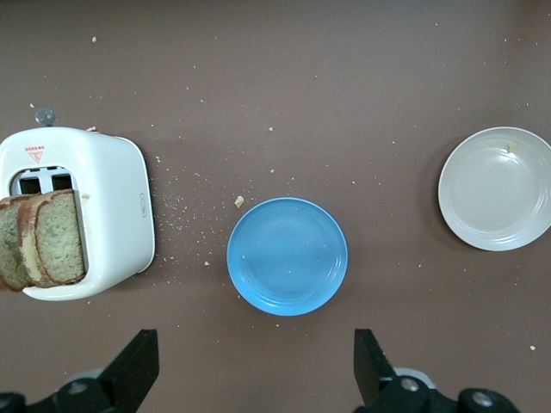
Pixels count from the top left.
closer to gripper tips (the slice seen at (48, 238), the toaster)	The slice
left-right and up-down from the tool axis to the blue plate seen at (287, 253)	Right: 2.6 cm, down: 4.6 cm
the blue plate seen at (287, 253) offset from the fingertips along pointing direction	39.7 cm
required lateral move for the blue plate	Right
